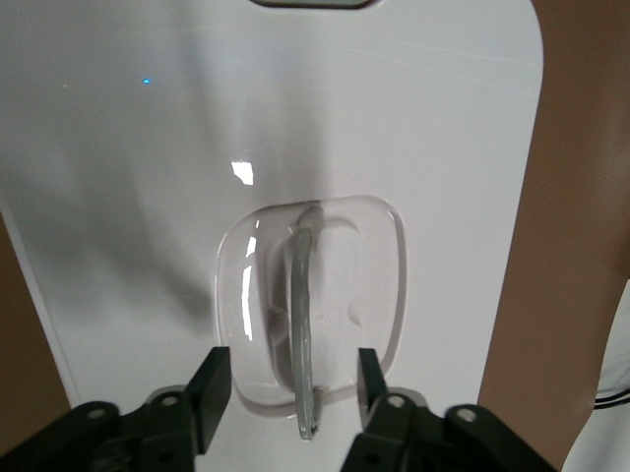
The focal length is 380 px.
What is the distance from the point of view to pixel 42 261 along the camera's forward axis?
0.20 m

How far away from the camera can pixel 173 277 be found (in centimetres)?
22.0

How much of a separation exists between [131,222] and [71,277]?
4.5 centimetres

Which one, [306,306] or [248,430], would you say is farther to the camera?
[248,430]

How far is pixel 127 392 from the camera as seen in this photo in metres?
0.24

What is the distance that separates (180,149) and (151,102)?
0.084ft

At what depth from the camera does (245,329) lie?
0.21m

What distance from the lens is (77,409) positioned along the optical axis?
108 millimetres

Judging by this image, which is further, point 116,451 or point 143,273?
point 143,273

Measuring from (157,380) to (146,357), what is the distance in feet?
0.06

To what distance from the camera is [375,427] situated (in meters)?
0.10

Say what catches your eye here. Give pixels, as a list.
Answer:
- thin see-through handle (300,340)

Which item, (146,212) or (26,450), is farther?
(146,212)

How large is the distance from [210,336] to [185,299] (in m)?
0.03

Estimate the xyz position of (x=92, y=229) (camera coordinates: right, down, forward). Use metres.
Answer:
(-0.117, -0.006, 0.197)

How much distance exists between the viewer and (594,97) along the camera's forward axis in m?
0.36

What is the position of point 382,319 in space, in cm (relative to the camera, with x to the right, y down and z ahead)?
(4.8, 5.9, 28.4)

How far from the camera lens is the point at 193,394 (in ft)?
0.41
